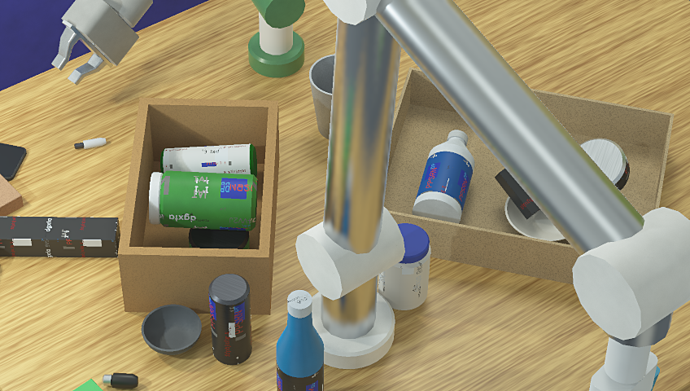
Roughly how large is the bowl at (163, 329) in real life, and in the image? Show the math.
True size ≈ 8.0 cm
Edge pixels: (141, 329), (201, 329)
Size in pixels = 201 − 141 = 60 px
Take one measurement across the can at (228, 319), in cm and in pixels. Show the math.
True size ≈ 5.1 cm
Edge pixels: (211, 320), (250, 318)
Size in pixels = √((250 − 211)² + (320 − 318)²) = 39 px
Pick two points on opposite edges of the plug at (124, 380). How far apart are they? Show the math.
True size ≈ 4.6 cm
Edge pixels: (102, 379), (137, 381)
Size in pixels = √((137 − 102)² + (381 − 379)²) = 35 px
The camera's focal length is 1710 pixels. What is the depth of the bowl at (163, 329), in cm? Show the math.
Depth = focal length × true size ÷ size in pixels = 1710 × 8.0 ÷ 60 = 228.0 cm
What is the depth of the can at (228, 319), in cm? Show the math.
Depth = focal length × true size ÷ size in pixels = 1710 × 5.1 ÷ 39 = 223.6 cm
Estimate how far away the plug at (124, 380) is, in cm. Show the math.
Depth = focal length × true size ÷ size in pixels = 1710 × 4.6 ÷ 35 = 224.7 cm
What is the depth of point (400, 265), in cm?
229.1
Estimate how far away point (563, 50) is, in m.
2.73
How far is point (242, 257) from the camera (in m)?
2.27
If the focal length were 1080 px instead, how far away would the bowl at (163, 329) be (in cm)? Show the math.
Depth = focal length × true size ÷ size in pixels = 1080 × 8.0 ÷ 60 = 144.0 cm
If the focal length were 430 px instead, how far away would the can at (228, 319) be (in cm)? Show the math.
Depth = focal length × true size ÷ size in pixels = 430 × 5.1 ÷ 39 = 56.2 cm
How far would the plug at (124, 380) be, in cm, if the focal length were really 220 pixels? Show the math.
Depth = focal length × true size ÷ size in pixels = 220 × 4.6 ÷ 35 = 28.9 cm
